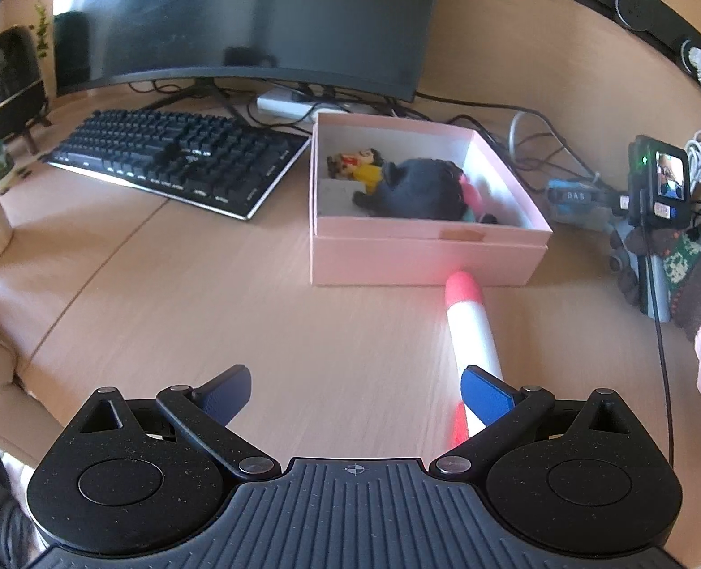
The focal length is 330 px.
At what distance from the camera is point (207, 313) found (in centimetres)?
23.8

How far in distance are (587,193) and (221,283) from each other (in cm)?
38.7

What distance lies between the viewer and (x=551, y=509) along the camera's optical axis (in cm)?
4.2

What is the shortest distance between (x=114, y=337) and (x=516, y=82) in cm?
57.0

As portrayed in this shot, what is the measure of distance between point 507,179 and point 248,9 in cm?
37.3

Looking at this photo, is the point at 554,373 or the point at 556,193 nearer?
the point at 554,373

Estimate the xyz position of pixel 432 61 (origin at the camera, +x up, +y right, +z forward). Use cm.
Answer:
(33.2, 12.0, 40.7)

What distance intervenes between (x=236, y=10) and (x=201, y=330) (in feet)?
1.290

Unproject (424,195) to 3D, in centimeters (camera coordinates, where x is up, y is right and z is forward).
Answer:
(6.6, 5.5, 24.0)

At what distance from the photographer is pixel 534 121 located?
16.12 inches

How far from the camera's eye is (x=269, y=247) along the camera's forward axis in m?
0.287

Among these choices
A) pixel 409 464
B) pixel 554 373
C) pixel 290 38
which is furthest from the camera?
pixel 290 38

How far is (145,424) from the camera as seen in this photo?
0.080m

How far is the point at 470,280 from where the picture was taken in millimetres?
251

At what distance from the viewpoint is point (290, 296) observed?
0.842 ft

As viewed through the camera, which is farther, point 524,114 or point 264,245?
point 524,114

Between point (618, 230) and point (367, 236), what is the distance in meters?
0.295

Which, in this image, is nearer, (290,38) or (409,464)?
(409,464)

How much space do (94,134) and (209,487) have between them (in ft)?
1.763

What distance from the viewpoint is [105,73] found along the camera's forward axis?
15.01 inches

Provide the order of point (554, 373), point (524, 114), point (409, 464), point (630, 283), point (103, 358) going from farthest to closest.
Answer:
point (524, 114)
point (630, 283)
point (554, 373)
point (103, 358)
point (409, 464)

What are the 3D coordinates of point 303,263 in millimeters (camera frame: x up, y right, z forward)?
(17, -39, 279)

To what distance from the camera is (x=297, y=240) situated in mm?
295
